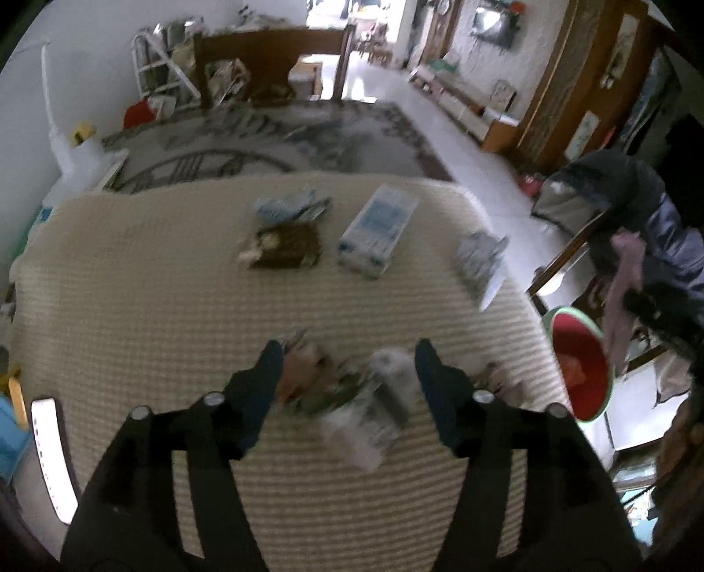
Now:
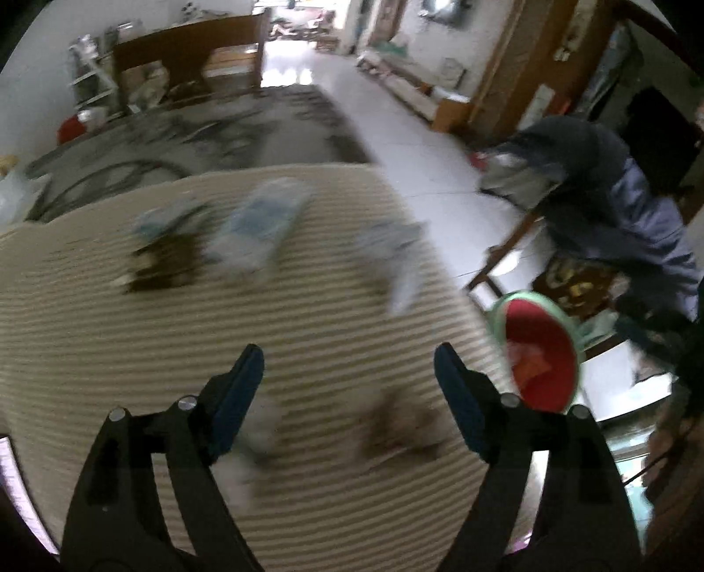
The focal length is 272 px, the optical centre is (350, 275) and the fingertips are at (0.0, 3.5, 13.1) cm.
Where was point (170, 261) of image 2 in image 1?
[296, 244]
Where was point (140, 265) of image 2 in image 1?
[265, 244]
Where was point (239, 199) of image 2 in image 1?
[355, 199]
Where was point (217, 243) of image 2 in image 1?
[350, 233]
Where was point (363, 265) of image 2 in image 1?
[462, 266]
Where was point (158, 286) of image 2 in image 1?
[284, 265]
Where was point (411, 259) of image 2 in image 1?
[499, 265]
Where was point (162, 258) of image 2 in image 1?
[289, 241]
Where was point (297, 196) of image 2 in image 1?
[409, 203]
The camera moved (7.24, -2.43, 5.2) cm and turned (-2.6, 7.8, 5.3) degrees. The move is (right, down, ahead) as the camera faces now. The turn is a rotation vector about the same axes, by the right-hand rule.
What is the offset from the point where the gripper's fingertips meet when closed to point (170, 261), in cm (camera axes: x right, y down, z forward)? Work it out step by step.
Same point in image 1: (296, 244)
Lens distortion: too large to triangulate
Estimated depth: about 21.0 cm
Right of the camera: about -16.6 cm
Down from the camera: about -1.3 cm
Offset = (right, down, depth) - fingertips = (-16.6, -1.3, 21.0) - (0.0, 3.5, 13.1) = (-16.6, -4.8, 7.9) cm
Between the fingers? no
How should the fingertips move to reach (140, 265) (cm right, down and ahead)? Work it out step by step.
Same point in image 1: (265, 244)
Lens distortion: too large to triangulate
Estimated depth: about 19.4 cm
Right of the camera: about -19.3 cm
Down from the camera: about -0.9 cm
Offset = (right, down, depth) - fingertips = (-19.3, -0.9, 19.4) - (0.0, 3.5, 13.1) = (-19.3, -4.4, 6.3) cm
Between the fingers? no
